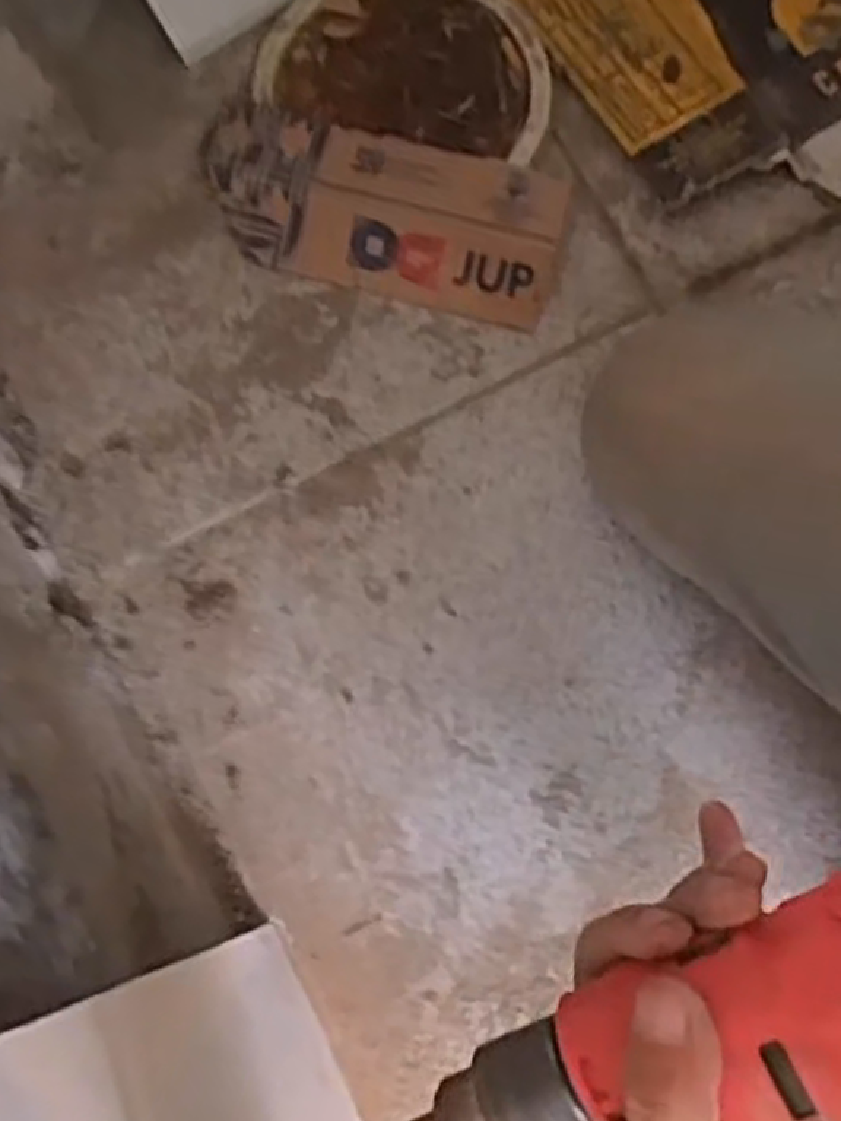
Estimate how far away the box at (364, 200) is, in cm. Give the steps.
Endpoints: (202, 164), (564, 255)
Physical span ≈ 24.9 cm
Span in the image = √((564 − 202)² + (255 − 164)²) = 373 px
Focal length ≈ 1170 px
Distance from the camera = focal length × physical span ÷ span in the image = 1170 × 24.9 ÷ 373 = 78.1 cm
